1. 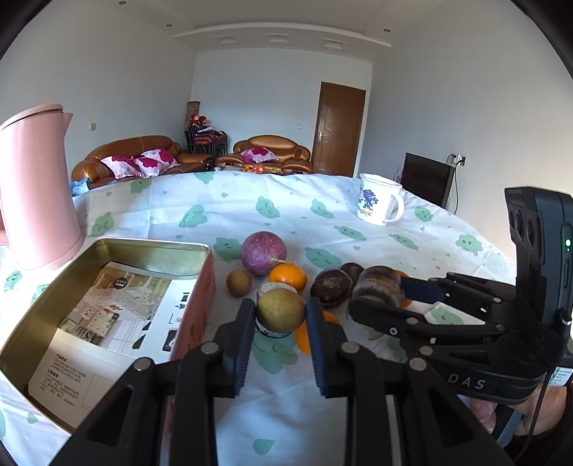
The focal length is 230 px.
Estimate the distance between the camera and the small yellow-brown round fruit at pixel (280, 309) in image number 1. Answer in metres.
The camera is 0.11 m from the small yellow-brown round fruit at pixel (280, 309) in image number 1.
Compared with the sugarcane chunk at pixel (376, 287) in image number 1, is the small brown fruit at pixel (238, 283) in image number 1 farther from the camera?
yes
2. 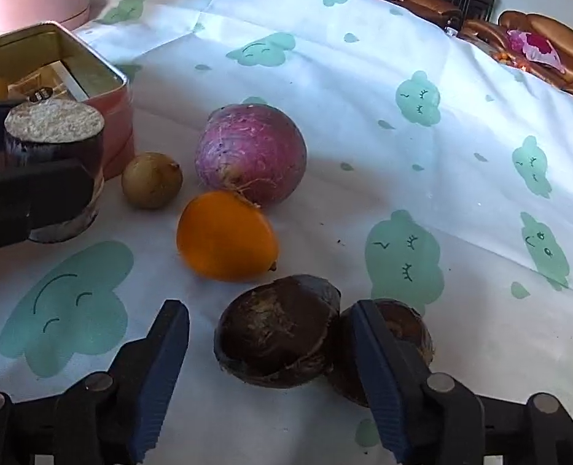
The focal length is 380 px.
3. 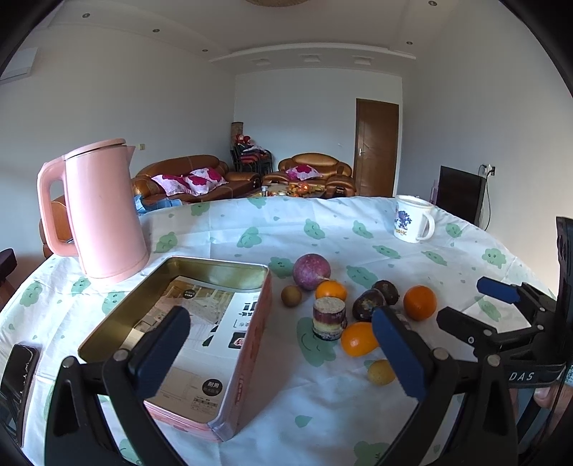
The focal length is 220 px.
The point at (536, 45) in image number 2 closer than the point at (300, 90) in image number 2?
no
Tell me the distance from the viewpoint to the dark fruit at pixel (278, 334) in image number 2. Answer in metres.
0.11 m.
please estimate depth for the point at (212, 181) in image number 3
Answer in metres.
It's 2.84 m away.
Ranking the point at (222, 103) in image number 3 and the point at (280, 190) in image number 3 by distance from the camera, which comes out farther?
My answer is the point at (222, 103) in image number 3.
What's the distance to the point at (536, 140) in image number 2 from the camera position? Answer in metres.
I'd say 0.29 m.
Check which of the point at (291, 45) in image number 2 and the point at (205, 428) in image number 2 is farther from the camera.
The point at (291, 45) in image number 2 sits farther back.
